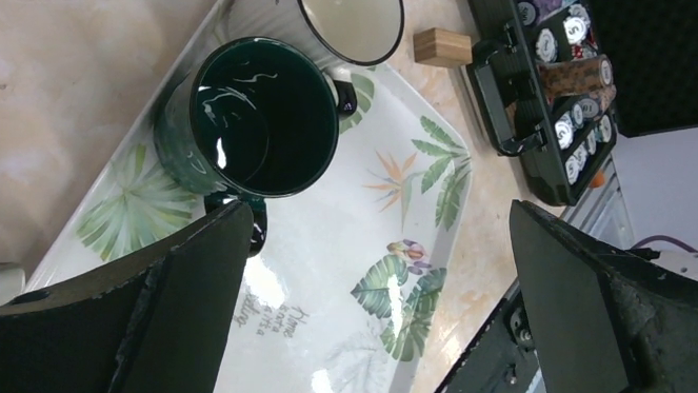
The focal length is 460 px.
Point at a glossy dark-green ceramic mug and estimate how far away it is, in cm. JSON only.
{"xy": [245, 121], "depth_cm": 32.0}
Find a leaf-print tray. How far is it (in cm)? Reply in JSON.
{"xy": [344, 275], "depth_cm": 38.0}
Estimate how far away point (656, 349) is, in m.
0.071
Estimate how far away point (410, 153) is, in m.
0.447
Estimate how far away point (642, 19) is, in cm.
61.8
